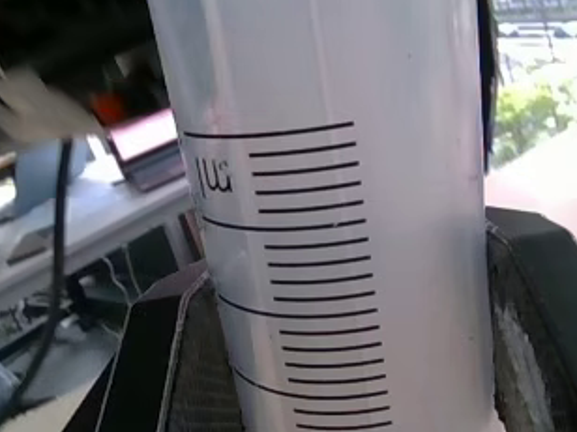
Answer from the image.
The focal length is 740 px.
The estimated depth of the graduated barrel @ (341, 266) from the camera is 0.075 meters.
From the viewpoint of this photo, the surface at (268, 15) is 0.070 meters away.
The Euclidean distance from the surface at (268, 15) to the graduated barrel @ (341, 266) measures 0.025 meters.
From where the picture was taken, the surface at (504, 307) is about 0.080 meters away.
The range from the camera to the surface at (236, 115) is 0.073 meters.
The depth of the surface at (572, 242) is 0.076 meters.
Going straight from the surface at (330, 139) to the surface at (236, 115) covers 0.010 meters.
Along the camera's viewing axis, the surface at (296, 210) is 0.074 meters out.
